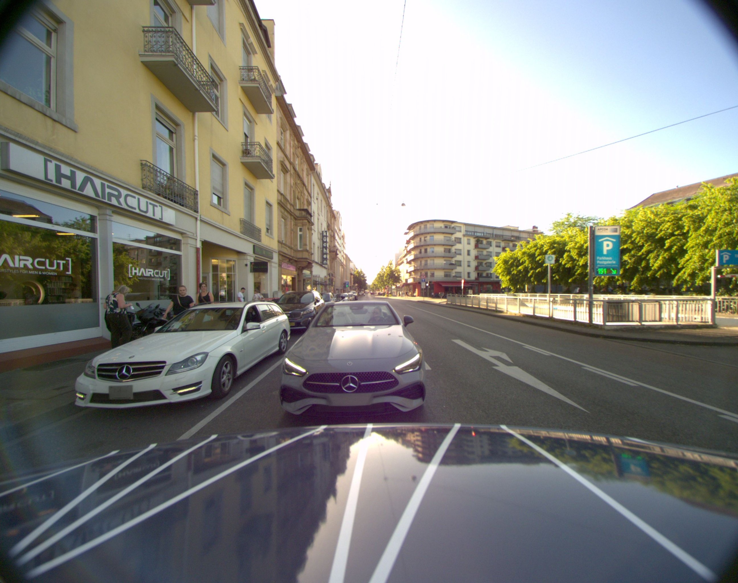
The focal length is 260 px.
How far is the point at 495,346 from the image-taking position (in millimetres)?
7626

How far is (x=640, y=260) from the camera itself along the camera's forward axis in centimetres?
1885

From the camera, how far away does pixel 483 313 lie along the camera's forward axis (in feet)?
58.0

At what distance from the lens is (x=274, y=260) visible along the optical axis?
18.5 meters

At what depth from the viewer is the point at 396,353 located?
11.1ft

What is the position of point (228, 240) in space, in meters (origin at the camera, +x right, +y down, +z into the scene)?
(-6.79, -2.57, 12.42)

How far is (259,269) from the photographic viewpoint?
14728 millimetres

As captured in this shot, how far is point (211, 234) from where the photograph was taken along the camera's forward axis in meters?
11.1

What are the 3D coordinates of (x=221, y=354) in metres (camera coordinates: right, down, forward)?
(-2.34, 0.95, 4.07)

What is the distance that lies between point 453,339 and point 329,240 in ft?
127

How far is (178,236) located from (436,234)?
5740 centimetres

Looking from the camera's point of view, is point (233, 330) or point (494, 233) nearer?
point (233, 330)

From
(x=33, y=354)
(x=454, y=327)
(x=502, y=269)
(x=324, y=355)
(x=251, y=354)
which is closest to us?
(x=324, y=355)

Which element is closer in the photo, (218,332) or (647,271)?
(218,332)

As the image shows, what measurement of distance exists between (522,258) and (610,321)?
78.6 feet

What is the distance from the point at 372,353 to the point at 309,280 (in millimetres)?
27721

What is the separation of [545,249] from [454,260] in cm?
3502

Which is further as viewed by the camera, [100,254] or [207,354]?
[100,254]

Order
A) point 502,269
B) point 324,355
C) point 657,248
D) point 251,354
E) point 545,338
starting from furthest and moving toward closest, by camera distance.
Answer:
1. point 502,269
2. point 657,248
3. point 545,338
4. point 251,354
5. point 324,355

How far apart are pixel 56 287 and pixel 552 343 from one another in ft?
57.9

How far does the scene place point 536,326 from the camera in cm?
1188

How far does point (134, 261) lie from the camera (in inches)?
437

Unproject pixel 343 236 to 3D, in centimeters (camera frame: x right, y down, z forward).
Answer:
(-733, -1583, 7061)
